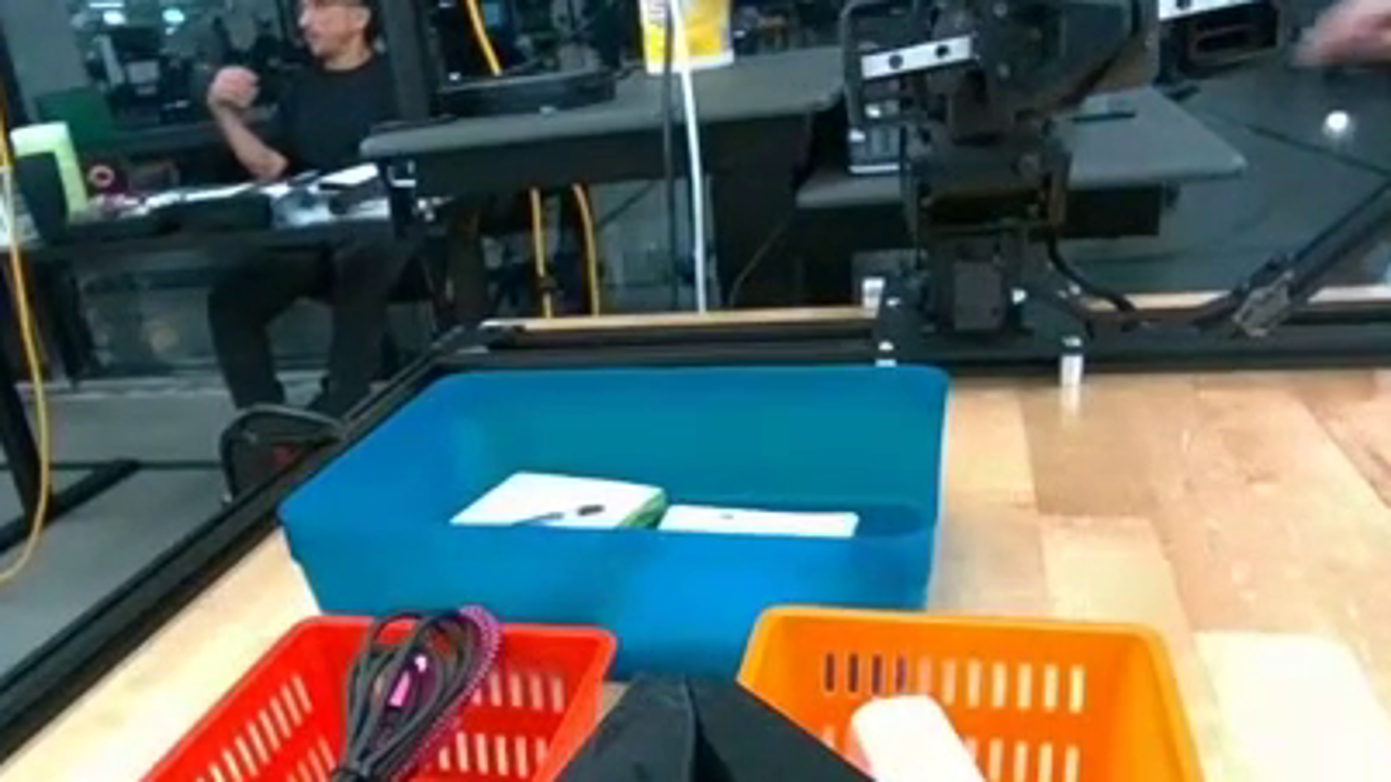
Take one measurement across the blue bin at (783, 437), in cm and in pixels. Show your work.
True size ≈ 29.0 cm
Edges: (282, 522), (935, 522)
Size in pixels = 935 − 282 = 653 px
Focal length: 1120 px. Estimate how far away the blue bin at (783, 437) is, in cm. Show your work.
Distance from the camera = focal length × true size / size in pixels = 1120 × 29.0 / 653 = 49.7 cm
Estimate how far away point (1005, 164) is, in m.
0.62
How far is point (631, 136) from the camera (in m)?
1.02
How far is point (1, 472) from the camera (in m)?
3.46
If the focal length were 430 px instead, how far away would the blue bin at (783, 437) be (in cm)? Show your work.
Distance from the camera = focal length × true size / size in pixels = 430 × 29.0 / 653 = 19.1 cm
